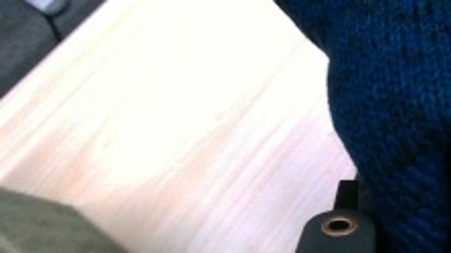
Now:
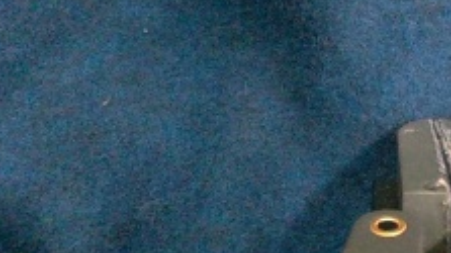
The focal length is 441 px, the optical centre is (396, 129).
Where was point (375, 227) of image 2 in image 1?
on the gripper
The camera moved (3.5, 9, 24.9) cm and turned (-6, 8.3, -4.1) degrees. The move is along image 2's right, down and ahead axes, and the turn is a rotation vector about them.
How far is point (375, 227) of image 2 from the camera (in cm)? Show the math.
Same point in image 1: it moves with the camera, so can't triangulate
Estimated depth ≈ 7.2 cm
